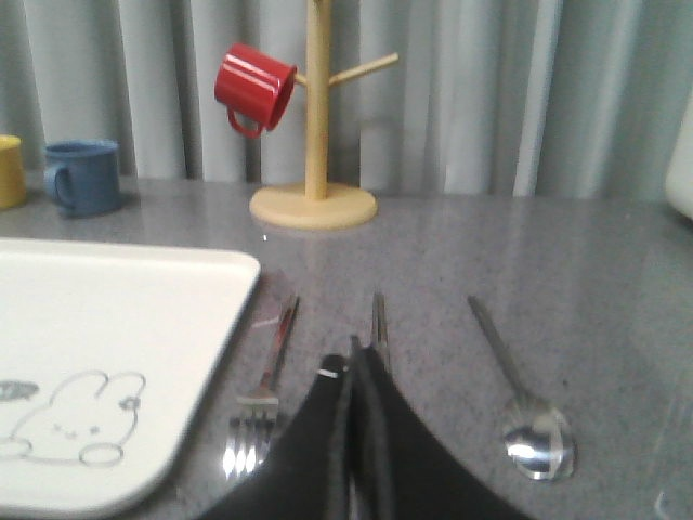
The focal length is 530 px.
Q1. Does nudging the fork @ (x=251, y=428) on its right side, as the camera sees it, move it farther or closer, relative to the spoon @ (x=537, y=436)?
[A] farther
[B] closer
A1. A

Q2. To widen the gap between the spoon @ (x=537, y=436) and the fork @ (x=251, y=428), which way in the picture should the spoon @ (x=537, y=436) be slid, left or right?
[A] right
[B] left
A2. A

